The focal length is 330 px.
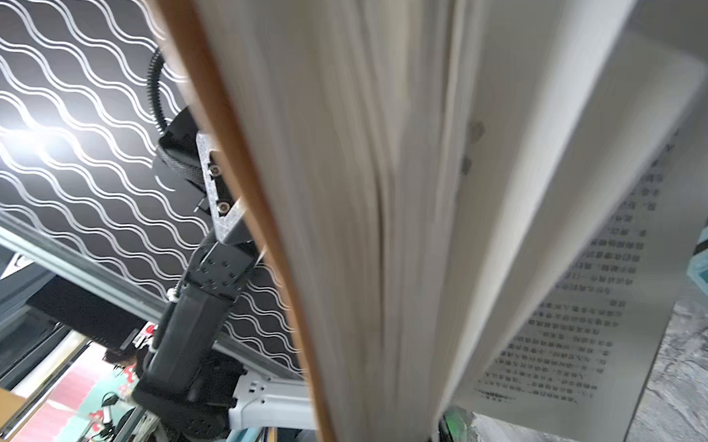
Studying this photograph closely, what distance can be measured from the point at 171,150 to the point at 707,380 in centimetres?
56.2

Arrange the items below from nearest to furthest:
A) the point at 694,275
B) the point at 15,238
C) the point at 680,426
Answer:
the point at 680,426 < the point at 694,275 < the point at 15,238

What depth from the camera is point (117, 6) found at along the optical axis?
23.32 inches

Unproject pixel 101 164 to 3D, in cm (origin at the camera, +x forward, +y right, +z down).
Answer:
(66.3, -46.2, -9.4)

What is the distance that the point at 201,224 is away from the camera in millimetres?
710

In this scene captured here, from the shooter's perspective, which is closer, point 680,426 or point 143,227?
point 680,426

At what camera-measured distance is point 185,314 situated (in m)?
0.351

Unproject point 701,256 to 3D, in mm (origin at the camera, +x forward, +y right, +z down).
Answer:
(354, 416, 39)

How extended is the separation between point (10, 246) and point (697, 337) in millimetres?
1089

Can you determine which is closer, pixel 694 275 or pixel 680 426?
pixel 680 426

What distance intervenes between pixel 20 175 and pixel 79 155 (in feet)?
0.364

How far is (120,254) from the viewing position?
72.0cm

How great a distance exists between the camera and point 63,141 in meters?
0.649

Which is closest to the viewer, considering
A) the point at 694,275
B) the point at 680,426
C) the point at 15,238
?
the point at 680,426

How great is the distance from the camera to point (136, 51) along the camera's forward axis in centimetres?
61.2

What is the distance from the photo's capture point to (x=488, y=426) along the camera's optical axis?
47.0cm

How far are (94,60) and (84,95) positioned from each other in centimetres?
5.9

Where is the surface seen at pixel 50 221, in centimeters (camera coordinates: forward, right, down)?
(69.2, -57.8, 0.5)

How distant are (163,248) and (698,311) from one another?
2.882 feet

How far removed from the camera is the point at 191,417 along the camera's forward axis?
40.3 cm

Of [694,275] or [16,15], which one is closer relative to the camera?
[694,275]

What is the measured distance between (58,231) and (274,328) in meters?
0.450

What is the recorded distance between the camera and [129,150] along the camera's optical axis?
0.659 metres
